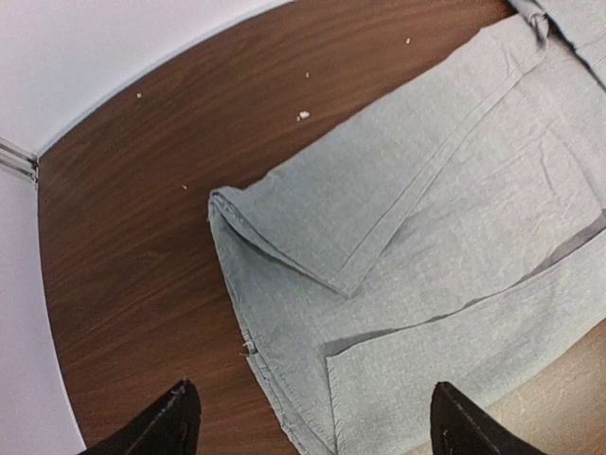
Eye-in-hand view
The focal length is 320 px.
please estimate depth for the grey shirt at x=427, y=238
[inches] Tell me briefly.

In camera coordinates, the grey shirt at x=427, y=238 has a depth of 8.9 in.

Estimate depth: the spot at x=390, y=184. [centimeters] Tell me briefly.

In this image, the depth of the spot at x=390, y=184 is roughly 23.9 cm.

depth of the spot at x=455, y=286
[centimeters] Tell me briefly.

The range from the camera to the spot at x=455, y=286 is 21.7 cm.

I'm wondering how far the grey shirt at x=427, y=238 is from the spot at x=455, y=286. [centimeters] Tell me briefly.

The distance of the spot at x=455, y=286 from the grey shirt at x=427, y=238 is about 4.2 cm.

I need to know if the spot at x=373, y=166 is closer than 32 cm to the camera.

yes

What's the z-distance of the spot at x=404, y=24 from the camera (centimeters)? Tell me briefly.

The spot at x=404, y=24 lies at roughly 27.8 cm from the camera.

